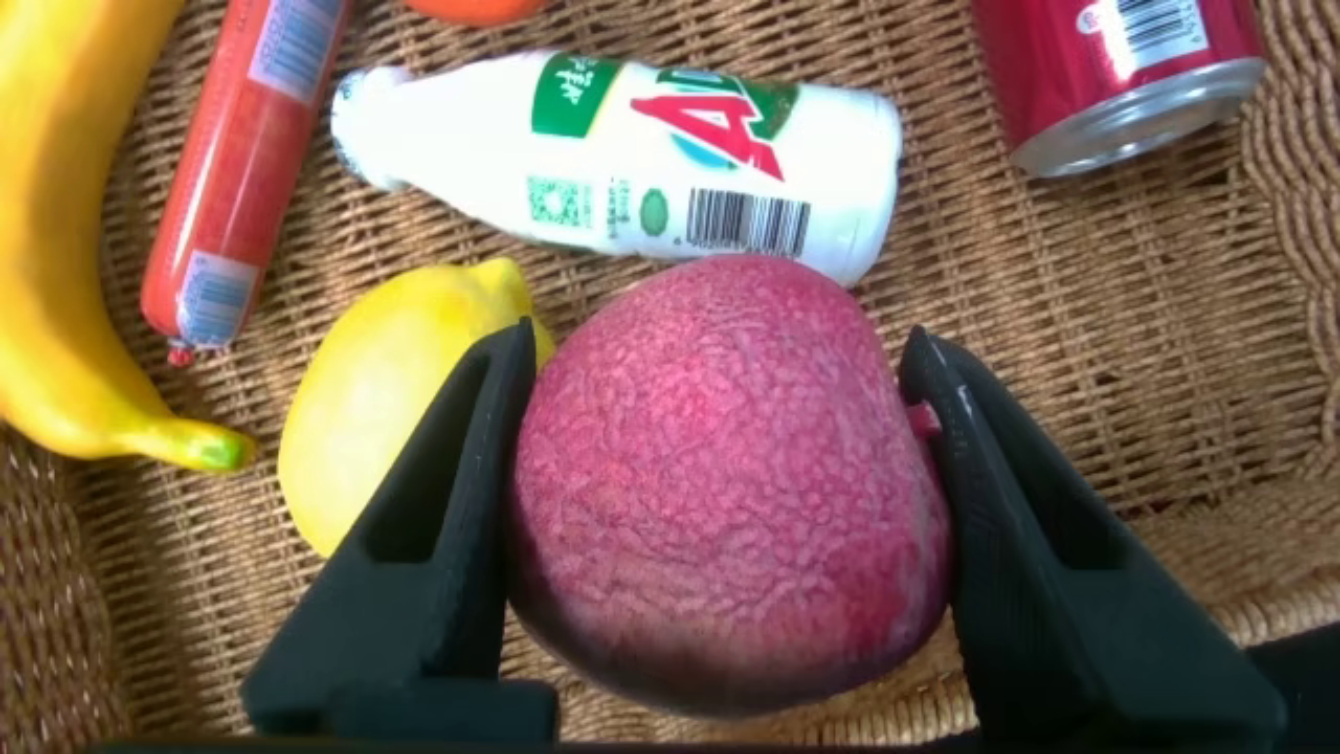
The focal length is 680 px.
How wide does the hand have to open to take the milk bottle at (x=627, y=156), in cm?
4.7 cm
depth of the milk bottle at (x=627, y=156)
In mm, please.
162 mm
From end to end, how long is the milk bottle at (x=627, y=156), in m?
0.147 m
